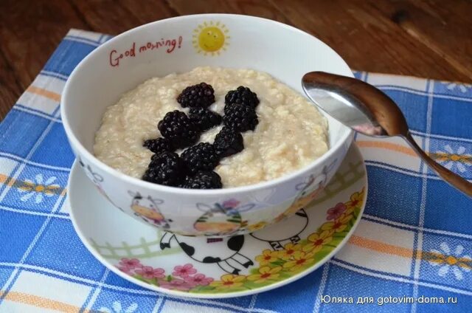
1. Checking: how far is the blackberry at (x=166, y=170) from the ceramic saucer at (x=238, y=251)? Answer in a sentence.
They're about 5.7 cm apart.
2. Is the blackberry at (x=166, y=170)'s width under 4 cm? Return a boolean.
True
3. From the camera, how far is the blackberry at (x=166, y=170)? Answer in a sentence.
The depth is 45.4 cm.
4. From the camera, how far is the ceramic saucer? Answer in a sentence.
It's about 46.7 cm away.
